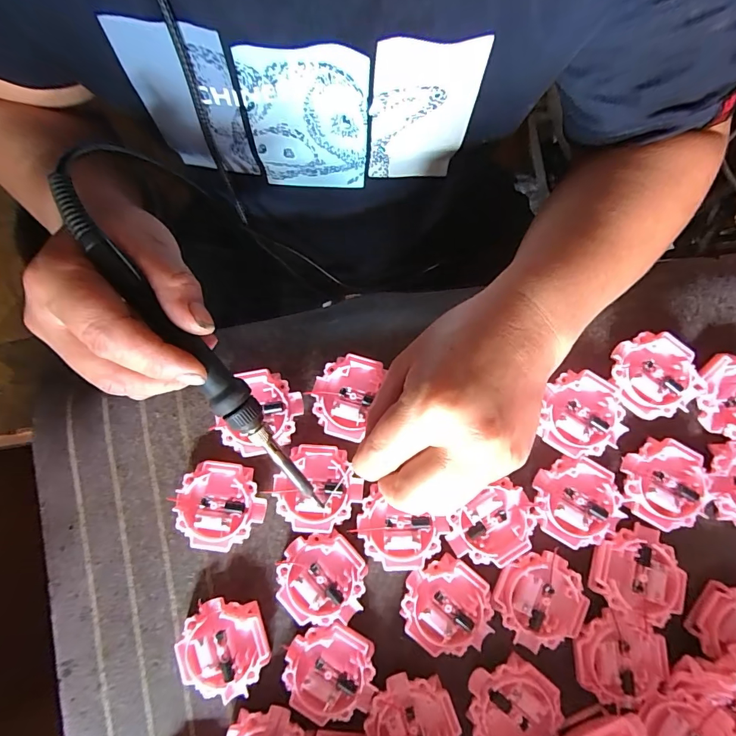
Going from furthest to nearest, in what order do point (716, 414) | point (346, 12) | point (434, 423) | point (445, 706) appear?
point (716, 414) > point (445, 706) > point (346, 12) > point (434, 423)

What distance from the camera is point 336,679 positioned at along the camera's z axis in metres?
0.240

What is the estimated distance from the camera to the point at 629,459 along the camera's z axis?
0.867 ft

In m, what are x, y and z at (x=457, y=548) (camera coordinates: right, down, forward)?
(0.055, 0.112, 0.254)

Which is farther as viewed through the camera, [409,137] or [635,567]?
[409,137]

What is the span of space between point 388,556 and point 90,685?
0.203 metres

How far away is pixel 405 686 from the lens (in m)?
0.243

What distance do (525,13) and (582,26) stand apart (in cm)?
3.3

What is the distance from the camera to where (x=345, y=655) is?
247 mm

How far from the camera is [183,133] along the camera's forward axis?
0.282 metres

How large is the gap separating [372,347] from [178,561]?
7.38 inches

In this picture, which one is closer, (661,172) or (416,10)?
(416,10)

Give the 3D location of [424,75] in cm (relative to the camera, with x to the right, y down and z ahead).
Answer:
(3.2, -16.6, 23.6)

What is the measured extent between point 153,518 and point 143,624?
65 millimetres

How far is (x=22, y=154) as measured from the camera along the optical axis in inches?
10.72

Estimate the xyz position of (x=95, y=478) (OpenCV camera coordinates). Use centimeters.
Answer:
(-17.9, 7.3, 26.6)

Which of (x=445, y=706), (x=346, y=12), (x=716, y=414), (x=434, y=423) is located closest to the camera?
(x=434, y=423)

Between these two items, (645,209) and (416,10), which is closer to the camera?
(416,10)

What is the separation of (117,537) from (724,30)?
1.493ft

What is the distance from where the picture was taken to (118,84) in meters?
0.246

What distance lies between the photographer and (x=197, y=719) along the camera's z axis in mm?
250

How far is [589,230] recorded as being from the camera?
0.244 meters

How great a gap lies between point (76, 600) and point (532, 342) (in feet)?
1.039
